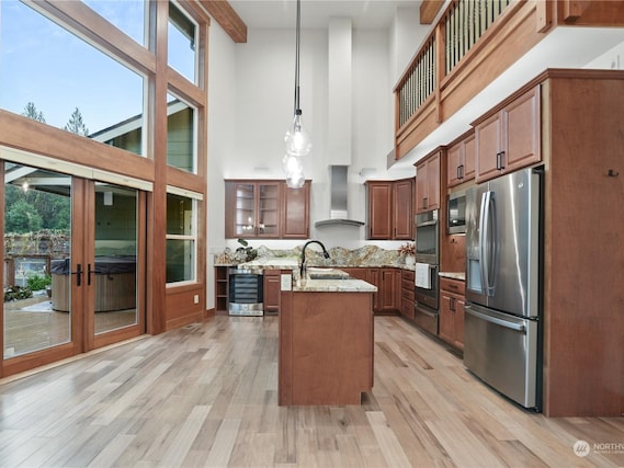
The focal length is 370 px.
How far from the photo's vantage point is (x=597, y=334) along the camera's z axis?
8.94ft

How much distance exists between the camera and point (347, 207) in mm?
7229

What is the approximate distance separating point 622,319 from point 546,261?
672mm

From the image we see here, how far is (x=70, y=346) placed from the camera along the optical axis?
396 centimetres

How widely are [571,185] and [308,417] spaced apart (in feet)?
8.36

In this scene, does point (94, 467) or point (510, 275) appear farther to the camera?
point (510, 275)

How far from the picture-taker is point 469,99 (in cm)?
352

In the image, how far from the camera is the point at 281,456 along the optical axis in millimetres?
2116

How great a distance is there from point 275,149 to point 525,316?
5796 millimetres

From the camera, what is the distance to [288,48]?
24.9 ft

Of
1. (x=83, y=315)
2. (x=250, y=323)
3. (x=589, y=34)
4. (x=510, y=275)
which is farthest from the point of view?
(x=250, y=323)

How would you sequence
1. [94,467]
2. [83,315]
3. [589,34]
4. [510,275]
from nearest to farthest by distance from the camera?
[94,467], [589,34], [510,275], [83,315]

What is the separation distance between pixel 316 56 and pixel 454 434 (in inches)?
284

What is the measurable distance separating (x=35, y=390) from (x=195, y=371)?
1.30 metres

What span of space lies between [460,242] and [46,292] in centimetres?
494

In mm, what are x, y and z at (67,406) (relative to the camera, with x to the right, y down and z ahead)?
(-1859, 1308, 2757)

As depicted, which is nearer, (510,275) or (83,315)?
(510,275)

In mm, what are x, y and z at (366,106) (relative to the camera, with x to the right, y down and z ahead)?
(1111, -2591, 7531)

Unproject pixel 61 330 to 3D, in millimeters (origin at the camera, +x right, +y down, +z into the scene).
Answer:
(-2714, 1047, 3935)

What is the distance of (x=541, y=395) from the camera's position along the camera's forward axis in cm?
275

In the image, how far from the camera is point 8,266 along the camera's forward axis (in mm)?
3366

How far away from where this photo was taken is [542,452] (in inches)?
87.5
